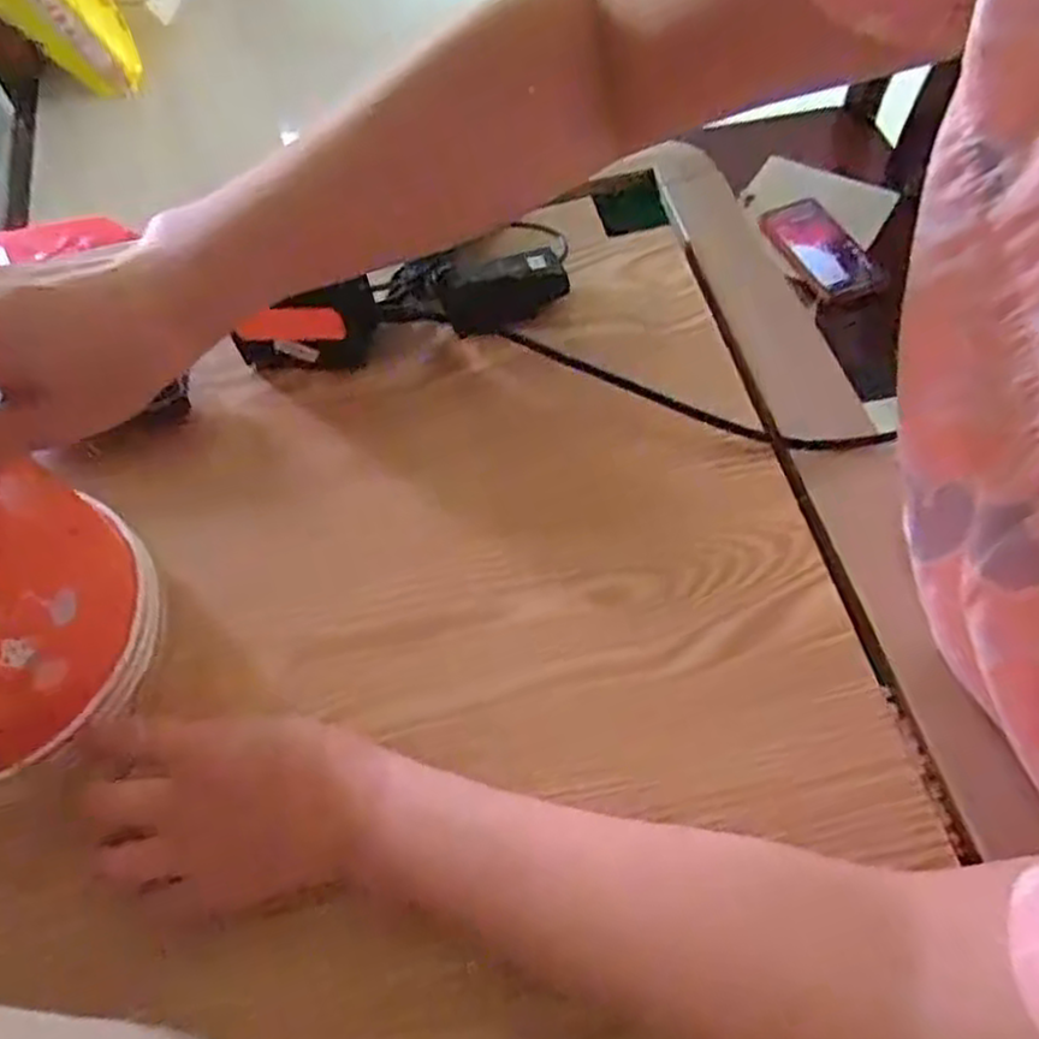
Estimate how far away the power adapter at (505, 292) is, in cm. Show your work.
Opposite edges: (441, 302), (570, 280)
Physical size across the line of sight ≈ 7.6 cm
Size in the image = sqrt((570 - 441)^2 + (302 - 280)^2) = 131 px
Focal length ≈ 880 px
Depth = focal length * physical size / size in the image = 880 * 7.6 / 131 = 51.1 cm
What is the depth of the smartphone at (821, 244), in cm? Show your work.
Opposite edges: (787, 205), (854, 298)
Physical size across the line of sight ≈ 13.3 cm
Size in the image = sqrt((854 - 787)^2 + (298 - 205)^2) = 115 px
Depth = focal length * physical size / size in the image = 880 * 13.3 / 115 = 101.8 cm
